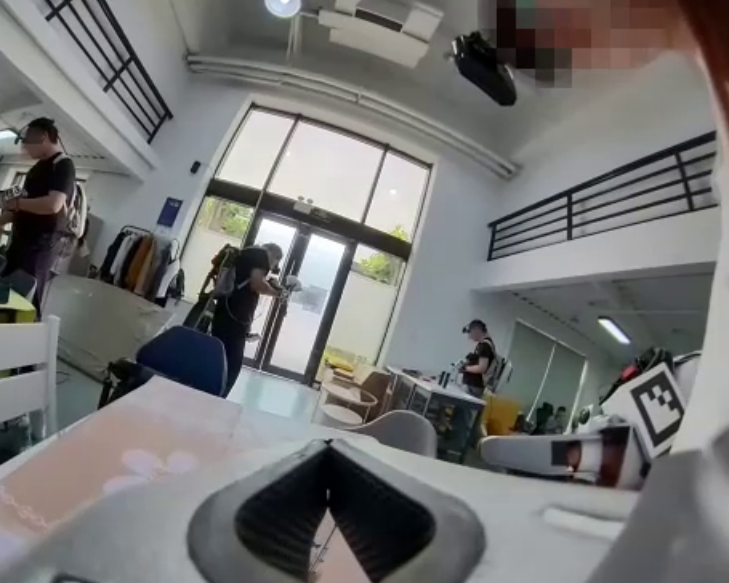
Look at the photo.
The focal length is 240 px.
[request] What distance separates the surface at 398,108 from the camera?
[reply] 364 cm
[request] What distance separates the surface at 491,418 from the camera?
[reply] 393 cm
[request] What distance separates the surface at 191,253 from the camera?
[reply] 323 cm
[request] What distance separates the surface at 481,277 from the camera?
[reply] 408 cm
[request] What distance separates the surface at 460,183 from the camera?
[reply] 435 cm
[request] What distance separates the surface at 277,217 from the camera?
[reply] 367 cm
